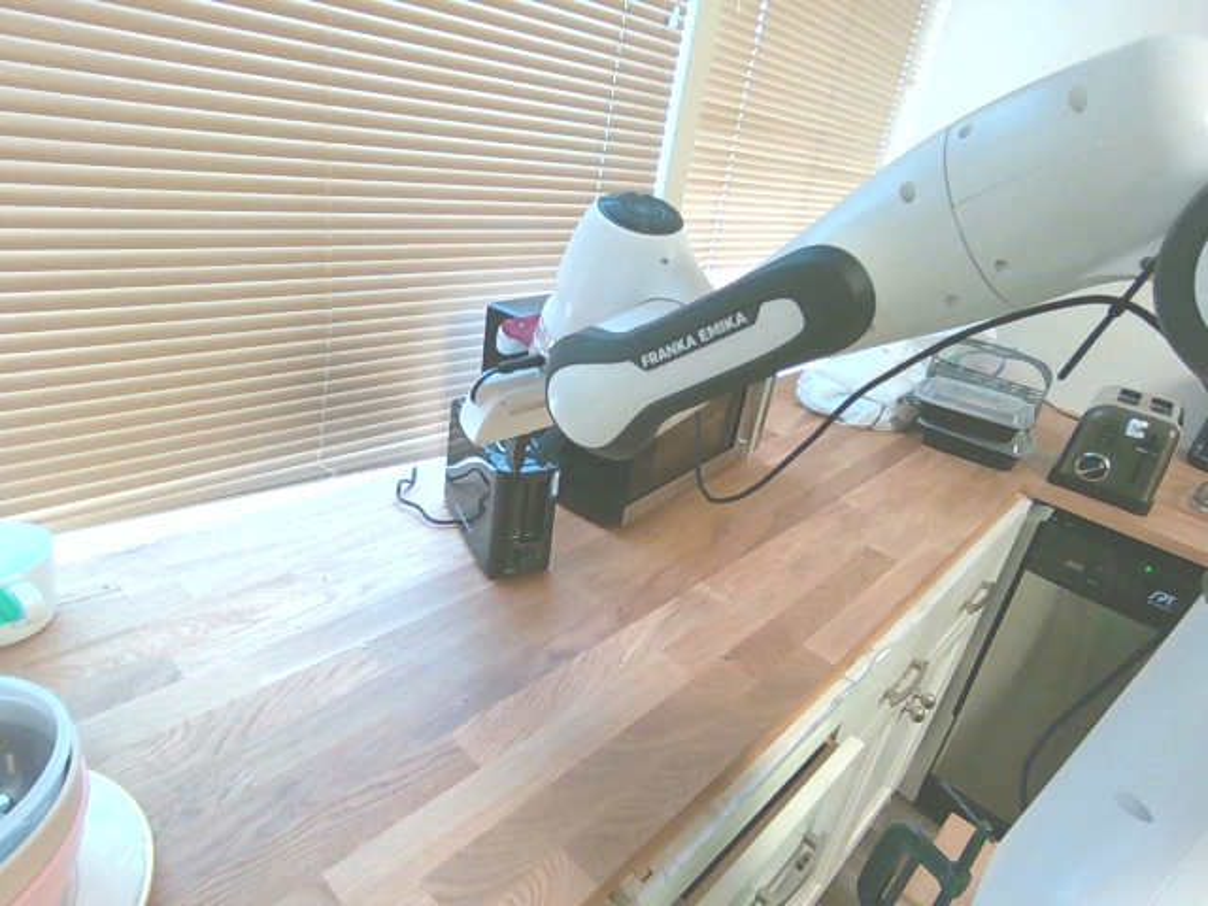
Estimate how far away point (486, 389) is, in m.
0.66
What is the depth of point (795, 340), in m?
0.43
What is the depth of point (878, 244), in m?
0.41
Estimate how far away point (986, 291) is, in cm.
39.9
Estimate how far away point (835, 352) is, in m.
0.44
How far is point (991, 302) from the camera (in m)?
0.41
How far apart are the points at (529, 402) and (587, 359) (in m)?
0.19
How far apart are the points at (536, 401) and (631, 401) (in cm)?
20.9
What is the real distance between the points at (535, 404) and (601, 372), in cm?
20.2
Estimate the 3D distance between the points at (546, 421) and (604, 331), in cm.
21.4
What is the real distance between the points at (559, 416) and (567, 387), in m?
0.03
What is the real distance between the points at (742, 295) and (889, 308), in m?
0.08
